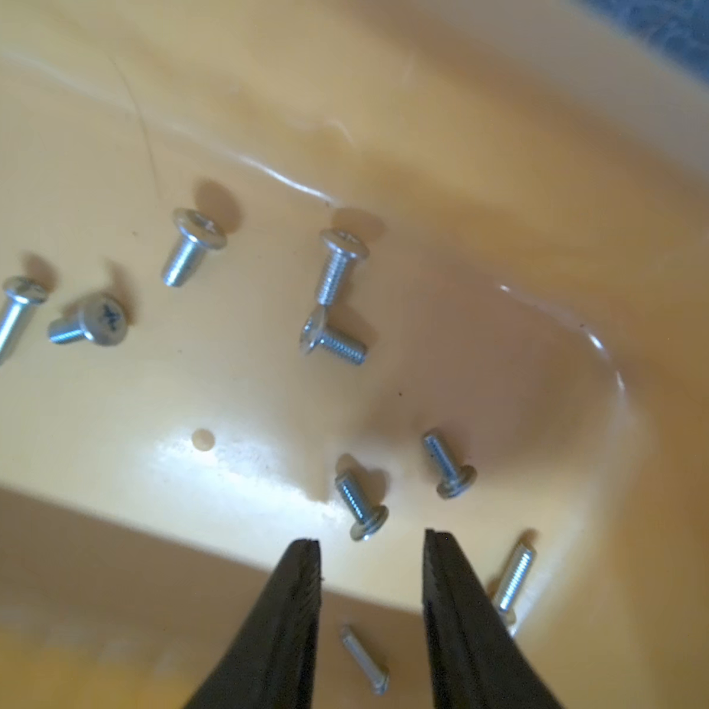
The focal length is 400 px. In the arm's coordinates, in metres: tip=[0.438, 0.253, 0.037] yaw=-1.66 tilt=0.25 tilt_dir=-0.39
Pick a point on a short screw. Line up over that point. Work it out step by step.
Short screw: pixel (457, 476)
Spot straight below the gripper: (370, 525)
Offset right in the image ≈ 0.023 m
Offset up in the image ≈ 0.014 m
Image right, in the arm's axes = (cos(yaw), sin(yaw)) = (cos(-1.66), sin(-1.66)) = (-0.089, -0.996)
Image up, in the arm's axes = (-sin(yaw), cos(yaw)) = (0.996, -0.089)
Move = offset right · image right + offset up · image up = 0.023 · (-0.089, -0.996) + 0.014 · (0.996, -0.089) = (0.012, -0.024) m
Goal = tip + move = (0.438, 0.253) + (0.012, -0.024) = (0.450, 0.229) m
Length of the move = √(0.012² + (-0.024)²) = 0.027 m
Lined up already (within 0.02 m)? 0.027 ≥ 0.02, so no
